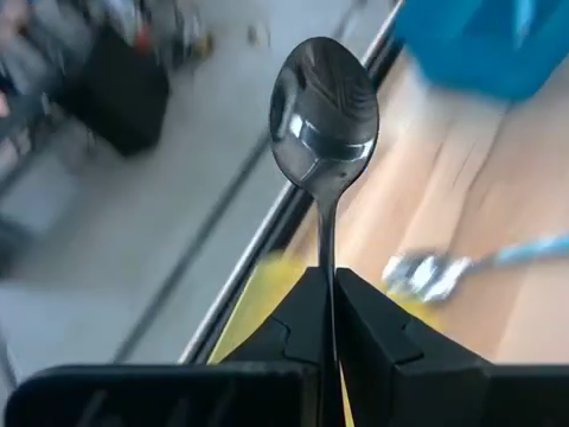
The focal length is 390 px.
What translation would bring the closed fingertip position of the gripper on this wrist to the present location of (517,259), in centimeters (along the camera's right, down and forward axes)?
(14.2, 1.0, 14.1)

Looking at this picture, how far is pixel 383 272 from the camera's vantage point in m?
0.291

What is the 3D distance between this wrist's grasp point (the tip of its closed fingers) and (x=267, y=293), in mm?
167

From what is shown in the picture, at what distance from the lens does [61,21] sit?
2938mm

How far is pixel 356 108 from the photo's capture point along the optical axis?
99mm

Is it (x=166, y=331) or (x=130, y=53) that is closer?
(x=166, y=331)

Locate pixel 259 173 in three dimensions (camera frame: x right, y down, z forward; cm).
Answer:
(-11.3, -17.8, 173.1)

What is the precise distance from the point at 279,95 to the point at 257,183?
5.254 feet

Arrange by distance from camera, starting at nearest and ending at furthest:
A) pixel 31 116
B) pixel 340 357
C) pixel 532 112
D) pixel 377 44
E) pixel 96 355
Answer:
pixel 340 357
pixel 532 112
pixel 377 44
pixel 96 355
pixel 31 116

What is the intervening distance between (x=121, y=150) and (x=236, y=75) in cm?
81.0

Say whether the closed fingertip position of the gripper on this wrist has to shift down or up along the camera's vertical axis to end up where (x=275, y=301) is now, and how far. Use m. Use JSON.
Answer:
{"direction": "down", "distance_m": 0.042}

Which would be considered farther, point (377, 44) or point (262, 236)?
point (377, 44)

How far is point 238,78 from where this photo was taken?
2242mm

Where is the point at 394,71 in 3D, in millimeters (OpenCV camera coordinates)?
(115, -148, 399)

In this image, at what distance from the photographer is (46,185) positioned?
272.7 cm

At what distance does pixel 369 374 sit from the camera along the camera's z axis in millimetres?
70

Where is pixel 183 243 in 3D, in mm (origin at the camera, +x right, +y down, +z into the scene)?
(-454, 136, 1737)

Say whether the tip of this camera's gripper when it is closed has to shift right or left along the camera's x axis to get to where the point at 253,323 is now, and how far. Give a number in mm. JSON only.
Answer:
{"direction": "left", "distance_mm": 35}

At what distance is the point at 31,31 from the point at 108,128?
0.721 m

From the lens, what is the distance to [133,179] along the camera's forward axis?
2235 millimetres

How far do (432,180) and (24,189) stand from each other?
325.2 cm

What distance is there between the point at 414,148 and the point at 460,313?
151 mm

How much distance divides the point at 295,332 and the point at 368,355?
0.015m

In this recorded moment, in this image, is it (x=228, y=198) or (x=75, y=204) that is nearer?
(x=228, y=198)

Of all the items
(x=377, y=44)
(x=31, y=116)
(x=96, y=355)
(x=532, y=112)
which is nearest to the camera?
(x=532, y=112)

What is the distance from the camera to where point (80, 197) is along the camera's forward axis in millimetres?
2429

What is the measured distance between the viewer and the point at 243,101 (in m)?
2.095
